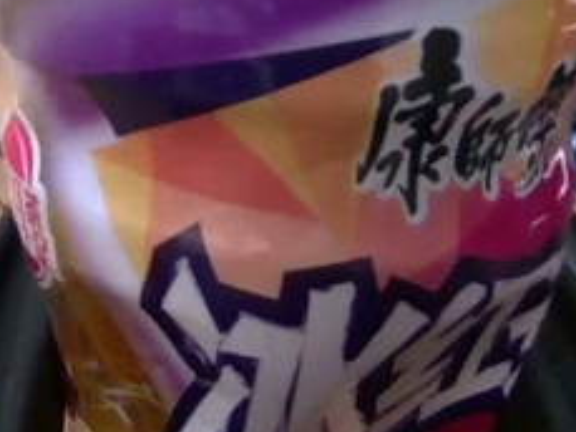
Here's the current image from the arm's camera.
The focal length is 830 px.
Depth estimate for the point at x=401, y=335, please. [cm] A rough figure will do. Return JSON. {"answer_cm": 7}
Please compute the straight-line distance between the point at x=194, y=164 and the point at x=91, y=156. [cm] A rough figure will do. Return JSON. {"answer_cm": 1}
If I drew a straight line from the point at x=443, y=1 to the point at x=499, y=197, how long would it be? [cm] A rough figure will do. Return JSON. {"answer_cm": 2}
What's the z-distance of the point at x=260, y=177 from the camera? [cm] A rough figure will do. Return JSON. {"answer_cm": 6}
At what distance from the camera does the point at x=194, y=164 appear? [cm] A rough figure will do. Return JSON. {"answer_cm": 6}
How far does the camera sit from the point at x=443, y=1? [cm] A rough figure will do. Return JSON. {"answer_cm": 6}
